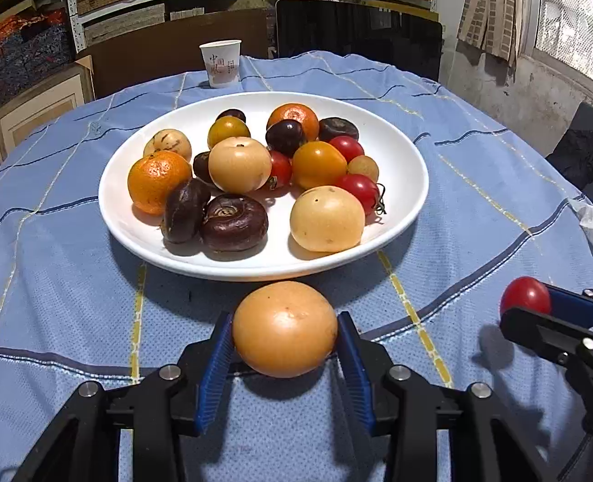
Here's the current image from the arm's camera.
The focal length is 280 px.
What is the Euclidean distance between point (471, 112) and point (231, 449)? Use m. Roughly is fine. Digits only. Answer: 0.52
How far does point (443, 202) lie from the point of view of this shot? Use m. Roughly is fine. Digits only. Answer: 0.22
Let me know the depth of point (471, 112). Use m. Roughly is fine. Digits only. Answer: 0.37
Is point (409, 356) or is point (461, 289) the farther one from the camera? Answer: point (461, 289)
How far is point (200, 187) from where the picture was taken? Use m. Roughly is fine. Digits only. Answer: 0.15
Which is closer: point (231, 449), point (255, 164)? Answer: point (231, 449)
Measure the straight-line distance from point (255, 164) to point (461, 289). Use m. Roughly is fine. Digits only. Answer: 0.15
